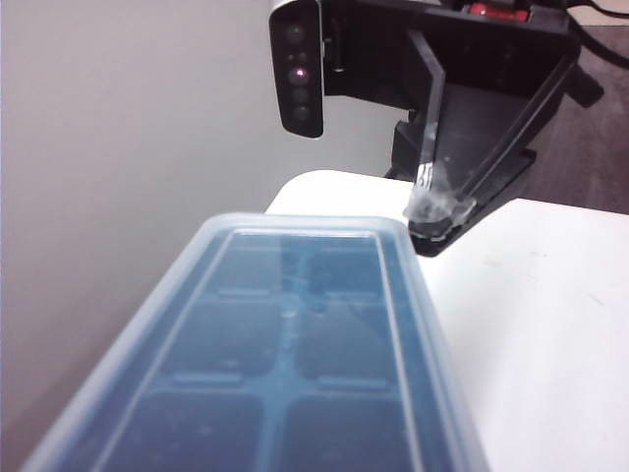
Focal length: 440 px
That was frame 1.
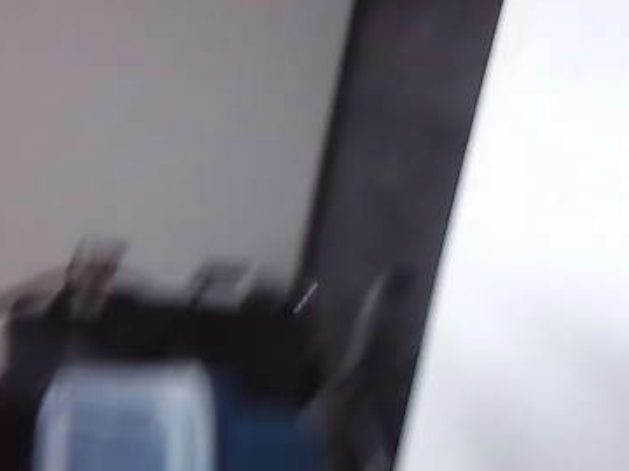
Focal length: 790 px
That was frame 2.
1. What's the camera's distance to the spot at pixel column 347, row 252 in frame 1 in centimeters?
Roughly 15.1 cm.
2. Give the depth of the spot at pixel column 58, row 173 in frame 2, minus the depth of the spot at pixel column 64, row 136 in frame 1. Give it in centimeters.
185.2 cm.
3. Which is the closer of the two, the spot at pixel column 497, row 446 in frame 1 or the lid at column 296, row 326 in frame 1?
The lid at column 296, row 326 in frame 1.
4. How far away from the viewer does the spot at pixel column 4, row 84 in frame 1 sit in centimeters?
Roughly 54.1 cm.
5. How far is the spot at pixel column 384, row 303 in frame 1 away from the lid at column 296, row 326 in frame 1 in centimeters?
Roughly 2.8 cm.
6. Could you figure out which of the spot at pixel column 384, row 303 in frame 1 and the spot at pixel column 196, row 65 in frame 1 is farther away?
The spot at pixel column 196, row 65 in frame 1.
